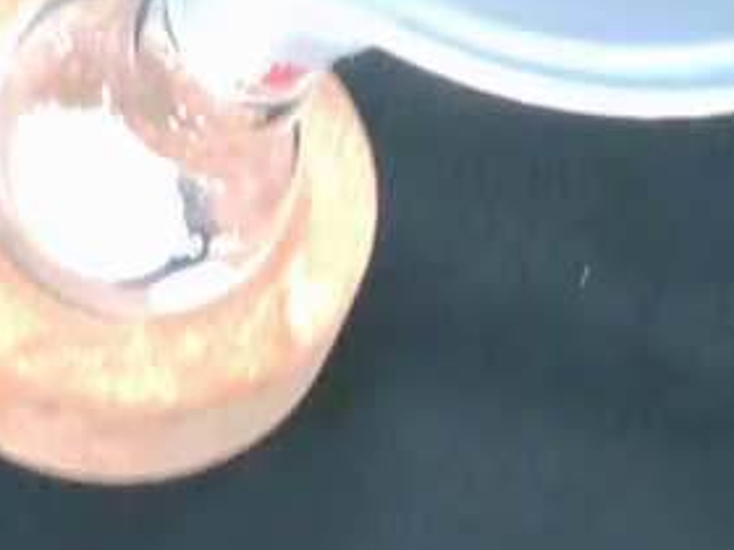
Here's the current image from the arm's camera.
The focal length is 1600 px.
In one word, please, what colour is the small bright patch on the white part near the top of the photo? Red
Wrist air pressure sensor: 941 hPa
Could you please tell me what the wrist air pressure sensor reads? The wrist air pressure sensor reads 941 hPa.
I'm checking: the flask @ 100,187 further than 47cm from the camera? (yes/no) No
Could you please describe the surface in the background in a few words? A plain, dark grey surface.
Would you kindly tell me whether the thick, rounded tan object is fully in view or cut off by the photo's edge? It is cut off by the left edge of the photo.
